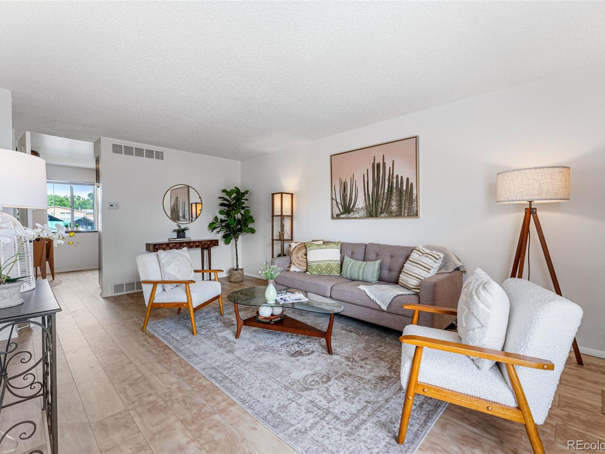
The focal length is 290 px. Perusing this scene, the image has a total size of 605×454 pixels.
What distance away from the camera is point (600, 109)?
2.56 m

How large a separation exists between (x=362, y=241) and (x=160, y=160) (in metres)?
3.89

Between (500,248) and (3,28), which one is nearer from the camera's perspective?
(3,28)

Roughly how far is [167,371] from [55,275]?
6249 millimetres

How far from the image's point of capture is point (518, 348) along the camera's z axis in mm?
1430

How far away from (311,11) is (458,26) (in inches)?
41.2

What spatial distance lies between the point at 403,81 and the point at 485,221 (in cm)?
172

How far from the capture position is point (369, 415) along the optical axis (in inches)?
70.6

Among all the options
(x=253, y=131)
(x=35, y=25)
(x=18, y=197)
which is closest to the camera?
(x=18, y=197)

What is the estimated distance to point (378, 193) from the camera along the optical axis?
4.09 metres

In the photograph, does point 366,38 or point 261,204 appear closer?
point 366,38

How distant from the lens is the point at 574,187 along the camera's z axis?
8.89 ft

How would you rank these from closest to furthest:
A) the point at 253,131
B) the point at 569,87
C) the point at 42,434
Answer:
the point at 42,434 < the point at 569,87 < the point at 253,131

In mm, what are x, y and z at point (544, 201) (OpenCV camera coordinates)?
(2017, -216, 2474)

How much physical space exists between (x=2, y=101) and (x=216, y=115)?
2.13m

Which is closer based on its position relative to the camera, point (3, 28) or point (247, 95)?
point (3, 28)

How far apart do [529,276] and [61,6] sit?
4.33m

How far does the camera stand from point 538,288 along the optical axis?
1.64 meters

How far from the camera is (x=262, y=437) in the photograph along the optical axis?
5.25 ft

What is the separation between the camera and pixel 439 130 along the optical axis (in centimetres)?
351

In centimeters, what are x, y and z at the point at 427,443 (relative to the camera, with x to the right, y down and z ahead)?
(67, 117, 159)

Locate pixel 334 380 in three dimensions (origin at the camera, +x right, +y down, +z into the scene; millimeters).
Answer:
(231, 1142, 2167)

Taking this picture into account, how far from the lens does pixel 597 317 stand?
2.61 meters
